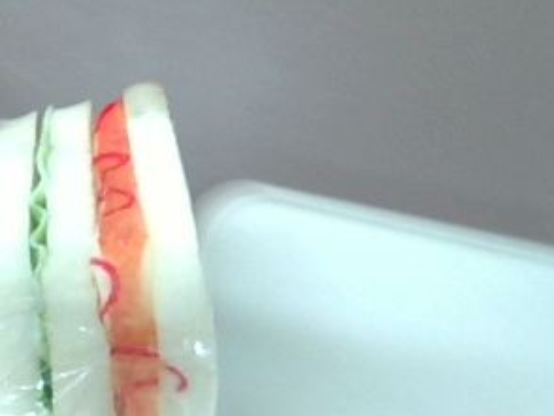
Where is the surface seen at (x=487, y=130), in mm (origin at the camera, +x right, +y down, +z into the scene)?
(108, -38, 413)

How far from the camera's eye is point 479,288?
0.416 m

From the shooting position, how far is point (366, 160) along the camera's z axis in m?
0.406

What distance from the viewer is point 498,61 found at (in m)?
0.412

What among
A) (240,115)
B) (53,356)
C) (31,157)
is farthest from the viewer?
(240,115)

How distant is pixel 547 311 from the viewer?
0.421 meters

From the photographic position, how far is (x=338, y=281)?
15.98 inches

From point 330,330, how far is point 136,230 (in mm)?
270

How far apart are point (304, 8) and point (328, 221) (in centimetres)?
11.0

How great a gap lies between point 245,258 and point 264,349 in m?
0.052

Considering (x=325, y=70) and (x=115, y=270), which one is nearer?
(x=115, y=270)

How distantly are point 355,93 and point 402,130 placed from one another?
32 mm

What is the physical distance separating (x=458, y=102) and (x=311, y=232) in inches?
3.95

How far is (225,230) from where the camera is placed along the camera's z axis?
39.5 centimetres

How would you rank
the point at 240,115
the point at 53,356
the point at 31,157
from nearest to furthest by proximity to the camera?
1. the point at 53,356
2. the point at 31,157
3. the point at 240,115

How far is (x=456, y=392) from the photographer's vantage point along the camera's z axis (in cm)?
41.7

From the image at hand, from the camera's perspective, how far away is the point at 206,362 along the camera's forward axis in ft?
0.458

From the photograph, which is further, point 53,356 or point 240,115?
point 240,115

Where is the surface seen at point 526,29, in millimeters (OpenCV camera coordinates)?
(124, -89, 413)

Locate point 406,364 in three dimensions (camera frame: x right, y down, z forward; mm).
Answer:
(71, 87, 413)

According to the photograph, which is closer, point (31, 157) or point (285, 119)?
point (31, 157)

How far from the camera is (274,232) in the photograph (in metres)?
0.400

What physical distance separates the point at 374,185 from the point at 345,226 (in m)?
0.026
